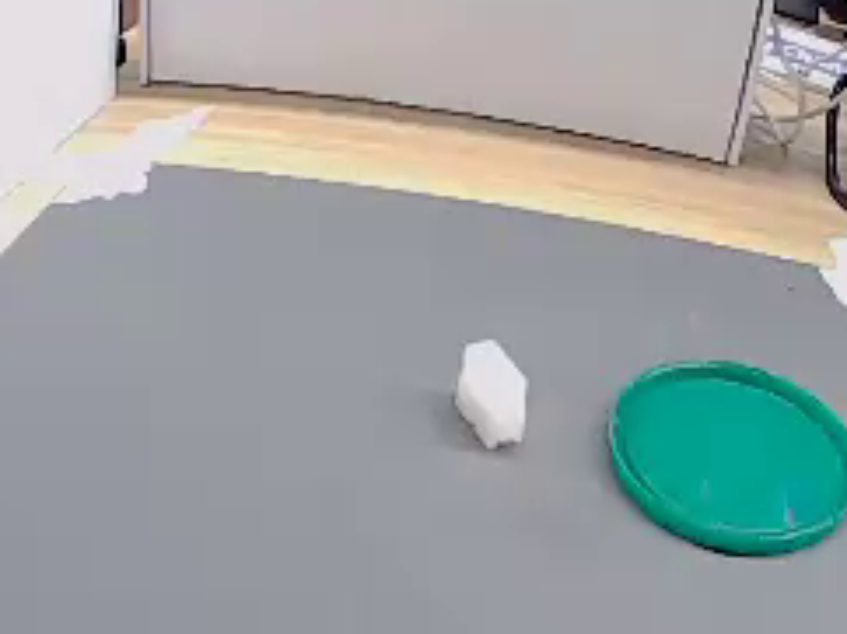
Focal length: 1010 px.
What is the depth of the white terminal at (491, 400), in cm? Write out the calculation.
Physical size: about 3.4 cm
Edges: (491, 341), (491, 450)
Size in the image = 450 - 341 = 109 px
Distance = focal length * physical size / size in the image = 1010 * 3.4 / 109 = 31.5 cm
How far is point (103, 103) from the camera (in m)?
0.495
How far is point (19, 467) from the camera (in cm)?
28.1
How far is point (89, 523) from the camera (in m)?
0.268
